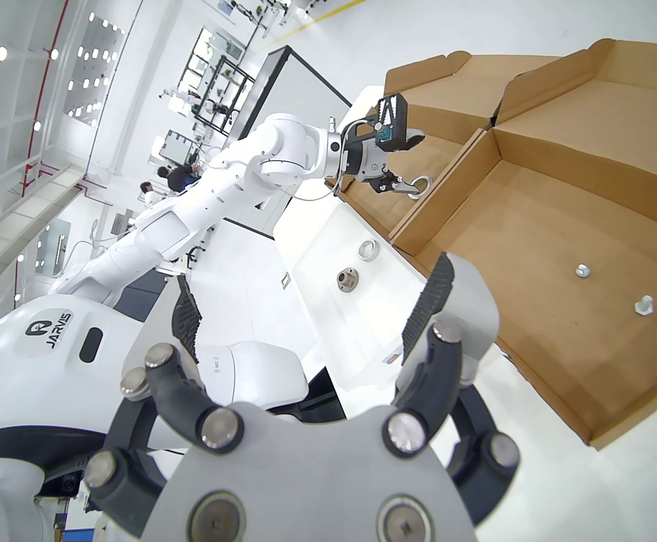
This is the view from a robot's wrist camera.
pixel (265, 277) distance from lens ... 256.0 centimetres
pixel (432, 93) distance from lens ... 47.8 centimetres
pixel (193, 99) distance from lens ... 308.7 centimetres
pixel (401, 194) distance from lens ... 50.4 centimetres
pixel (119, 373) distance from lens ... 39.4 centimetres
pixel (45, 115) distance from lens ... 417.1 centimetres
